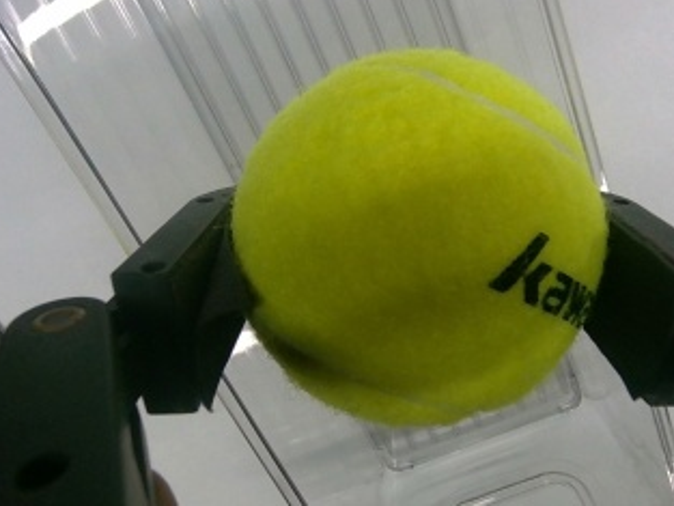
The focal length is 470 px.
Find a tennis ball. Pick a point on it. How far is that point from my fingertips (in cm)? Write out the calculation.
Where the fingertips would meet: pixel (408, 227), depth ~ 10.8 cm
Tennis ball: pixel (420, 216), depth ~ 5.4 cm
Forward = object depth - fingertip depth = 5.4 - 10.8 = -5.4 cm
Right of the fingertips ~ -0.1 cm
Down from the fingertips ~ 0.1 cm
Distance = sqrt(forward**2 + right**2 + down**2) = sqrt((-5.4)**2 + (-0.1)**2 + 0.1**2) = 5.4 cm
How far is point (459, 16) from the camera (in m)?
0.154
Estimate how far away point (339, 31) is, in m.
0.154
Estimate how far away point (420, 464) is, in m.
0.211
